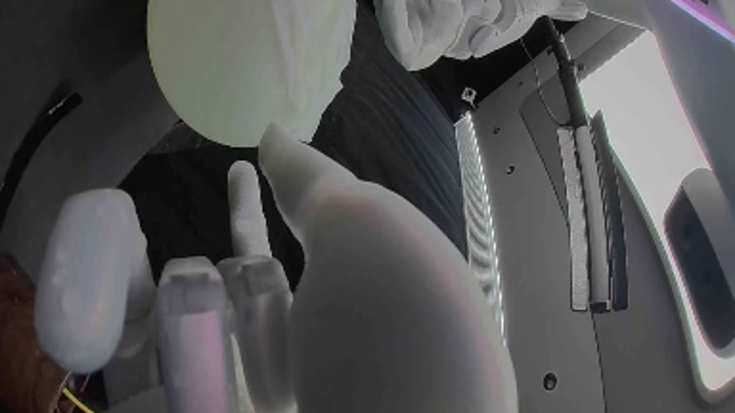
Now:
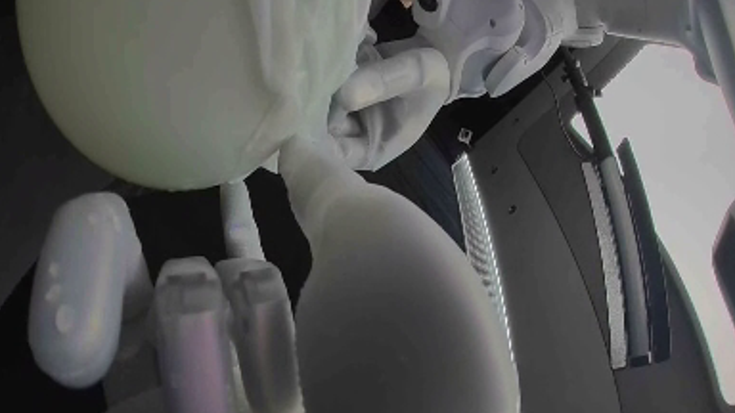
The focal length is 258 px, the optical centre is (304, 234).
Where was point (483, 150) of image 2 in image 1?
[486, 110]
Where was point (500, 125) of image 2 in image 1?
[504, 87]
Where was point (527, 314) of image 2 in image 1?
[518, 270]
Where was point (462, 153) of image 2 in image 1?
[466, 112]
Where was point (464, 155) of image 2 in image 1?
[467, 114]
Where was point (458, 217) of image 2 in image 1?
[458, 174]
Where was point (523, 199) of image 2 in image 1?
[521, 161]
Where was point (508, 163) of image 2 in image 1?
[509, 125]
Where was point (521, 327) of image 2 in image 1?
[512, 282]
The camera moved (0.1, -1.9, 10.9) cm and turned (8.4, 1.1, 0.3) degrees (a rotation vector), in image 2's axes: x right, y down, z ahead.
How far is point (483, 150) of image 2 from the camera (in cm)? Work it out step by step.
In image 1: (486, 110)
Lens distortion: too large to triangulate
Depth by eye ≈ 224.2 cm
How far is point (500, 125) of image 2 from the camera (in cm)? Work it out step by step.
In image 1: (504, 87)
Lens distortion: too large to triangulate
Depth by eye ≈ 210.8 cm
